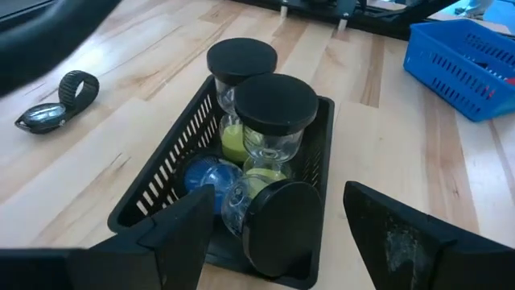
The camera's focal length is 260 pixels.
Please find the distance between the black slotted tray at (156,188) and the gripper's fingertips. 10 cm
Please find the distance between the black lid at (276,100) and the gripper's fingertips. 5 cm
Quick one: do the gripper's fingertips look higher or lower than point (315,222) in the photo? higher
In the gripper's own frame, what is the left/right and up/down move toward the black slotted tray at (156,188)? left: 8 cm and down: 3 cm
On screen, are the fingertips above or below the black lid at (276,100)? below
